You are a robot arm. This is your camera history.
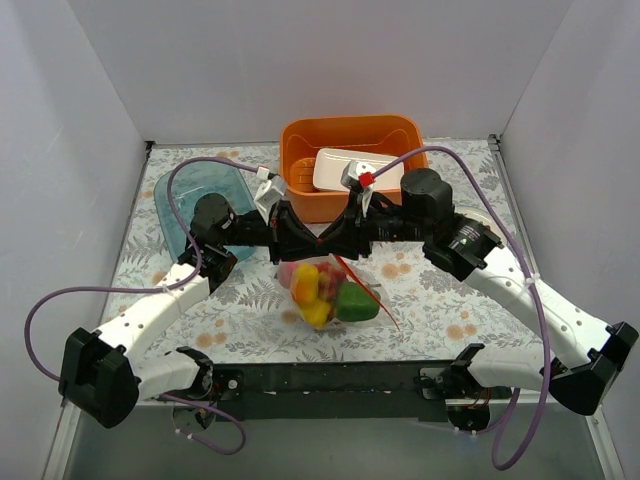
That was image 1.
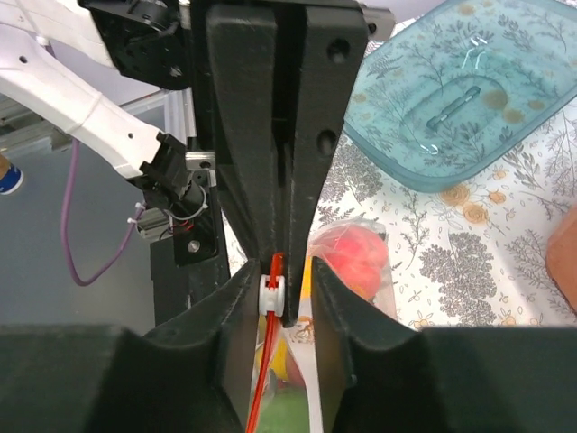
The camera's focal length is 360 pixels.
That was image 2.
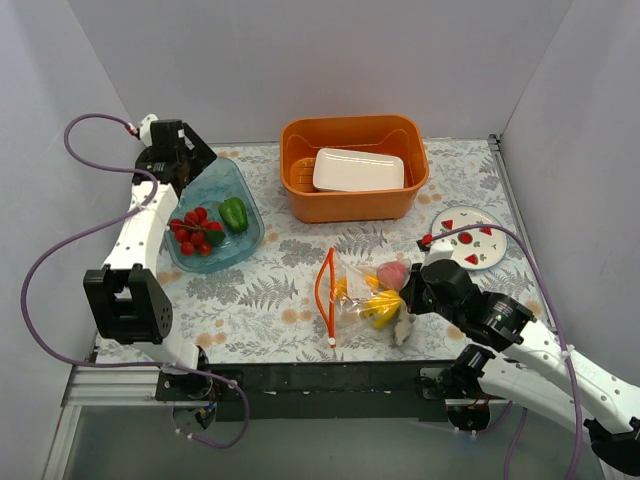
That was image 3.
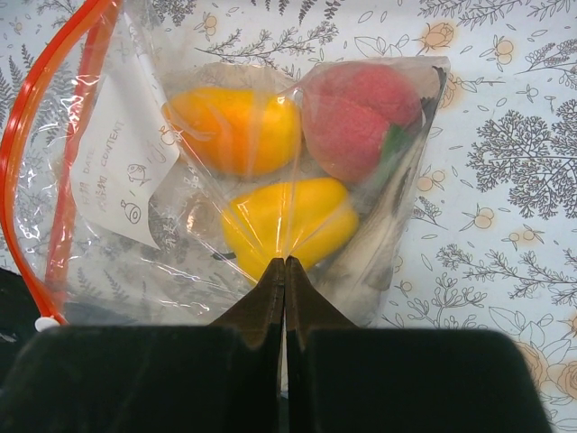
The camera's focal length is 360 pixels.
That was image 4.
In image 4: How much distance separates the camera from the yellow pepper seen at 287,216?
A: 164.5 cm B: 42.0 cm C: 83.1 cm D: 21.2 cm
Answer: D
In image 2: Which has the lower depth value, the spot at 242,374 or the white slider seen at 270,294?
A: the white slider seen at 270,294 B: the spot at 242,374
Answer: B
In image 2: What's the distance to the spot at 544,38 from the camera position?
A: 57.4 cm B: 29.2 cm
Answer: A
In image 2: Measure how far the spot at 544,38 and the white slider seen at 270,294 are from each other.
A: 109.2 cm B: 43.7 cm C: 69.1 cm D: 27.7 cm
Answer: C
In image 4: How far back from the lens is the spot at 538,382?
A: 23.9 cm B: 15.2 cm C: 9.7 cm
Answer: A
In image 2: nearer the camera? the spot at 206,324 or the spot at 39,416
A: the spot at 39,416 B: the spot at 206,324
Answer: A
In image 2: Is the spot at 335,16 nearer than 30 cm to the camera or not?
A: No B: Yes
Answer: B
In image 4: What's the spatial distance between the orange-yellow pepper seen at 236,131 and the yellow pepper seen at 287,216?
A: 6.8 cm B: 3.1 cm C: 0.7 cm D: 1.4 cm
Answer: A
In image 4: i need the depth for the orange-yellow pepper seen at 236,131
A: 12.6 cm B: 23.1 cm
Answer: B
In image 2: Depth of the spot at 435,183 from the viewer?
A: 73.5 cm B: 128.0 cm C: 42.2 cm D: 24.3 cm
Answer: C
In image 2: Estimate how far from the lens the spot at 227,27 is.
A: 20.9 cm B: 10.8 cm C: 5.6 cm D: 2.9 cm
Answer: B
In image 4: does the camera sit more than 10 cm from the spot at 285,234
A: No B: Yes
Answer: B
